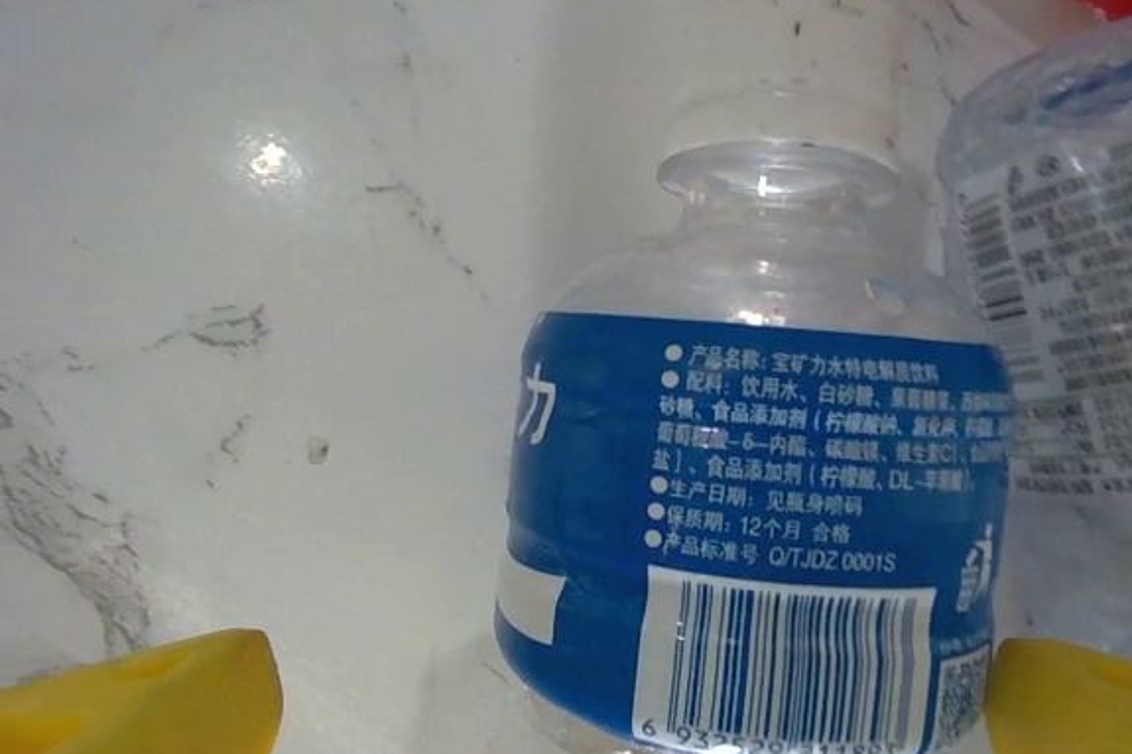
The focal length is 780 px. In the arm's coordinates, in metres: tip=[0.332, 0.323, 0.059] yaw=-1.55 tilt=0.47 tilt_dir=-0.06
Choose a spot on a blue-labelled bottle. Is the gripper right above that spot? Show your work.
Blue-labelled bottle: pixel (758, 550)
Where the gripper would land: (634, 675)
Offset right in the picture ~ 0.011 m
Offset up in the picture ~ 0.019 m
Picture right, in the arm's axes = (cos(yaw), sin(yaw)) = (cos(-1.55), sin(-1.55)) = (0.021, -1.000)
Picture up, in the arm's axes = (-sin(yaw), cos(yaw)) = (1.000, 0.021)
Move = offset right * picture right + offset up * picture up = 0.011 * (0.021, -1.000) + 0.019 * (1.000, 0.021) = (0.019, -0.011) m
Target = tip + move = (0.332, 0.323) + (0.019, -0.011) = (0.351, 0.312) m
Length of the move = sqrt(0.019**2 + (-0.011)**2) = 0.022 m
Lined up (within 0.02 m)? 0.022 >= 0.02, so no
